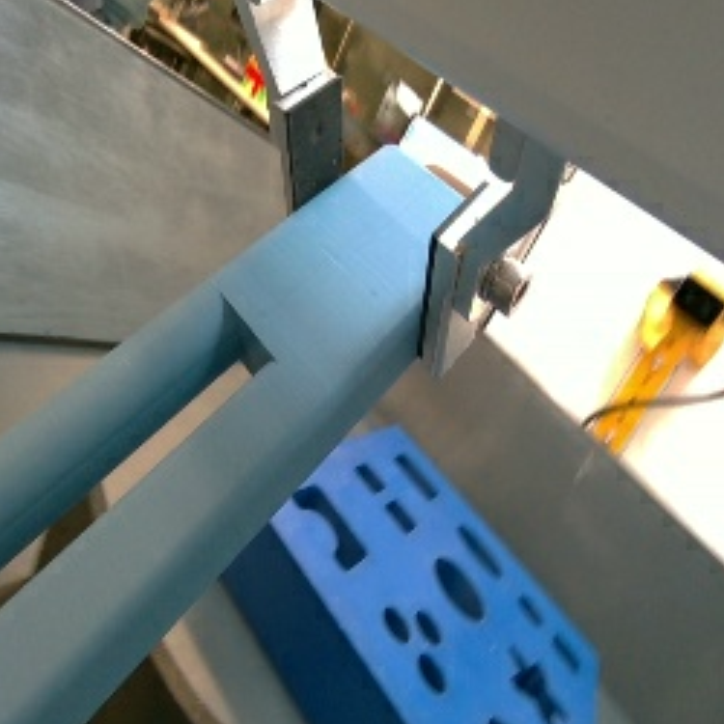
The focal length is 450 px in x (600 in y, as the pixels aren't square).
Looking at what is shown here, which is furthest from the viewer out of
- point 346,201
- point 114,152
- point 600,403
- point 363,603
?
point 600,403

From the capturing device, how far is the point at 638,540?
1.514 ft

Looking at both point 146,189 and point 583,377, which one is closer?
point 146,189

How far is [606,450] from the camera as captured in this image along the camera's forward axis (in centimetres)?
48.7

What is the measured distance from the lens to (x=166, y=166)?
0.417 m

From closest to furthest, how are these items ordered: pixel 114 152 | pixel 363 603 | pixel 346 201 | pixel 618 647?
pixel 346 201 < pixel 363 603 < pixel 114 152 < pixel 618 647

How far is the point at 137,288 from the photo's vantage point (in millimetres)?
377

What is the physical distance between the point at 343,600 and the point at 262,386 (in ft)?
0.558

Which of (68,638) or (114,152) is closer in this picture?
(68,638)

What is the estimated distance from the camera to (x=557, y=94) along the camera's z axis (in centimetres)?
6.8

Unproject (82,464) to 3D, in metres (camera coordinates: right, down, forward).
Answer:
(-0.063, 0.017, 0.100)

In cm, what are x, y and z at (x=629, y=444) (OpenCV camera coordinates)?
(31.4, 7.3, 53.2)

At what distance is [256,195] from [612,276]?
0.443 meters

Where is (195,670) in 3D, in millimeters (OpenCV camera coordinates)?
(-85, 118, 226)

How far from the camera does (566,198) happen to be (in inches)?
23.40

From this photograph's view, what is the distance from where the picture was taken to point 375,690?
222 mm

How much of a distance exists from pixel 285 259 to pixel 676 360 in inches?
20.93

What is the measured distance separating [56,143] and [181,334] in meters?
0.316

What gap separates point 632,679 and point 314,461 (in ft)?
1.594

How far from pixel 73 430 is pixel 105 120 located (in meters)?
0.350

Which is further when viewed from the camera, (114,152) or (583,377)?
(583,377)

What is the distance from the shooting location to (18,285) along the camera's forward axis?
0.989 ft

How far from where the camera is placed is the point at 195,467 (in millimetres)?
93
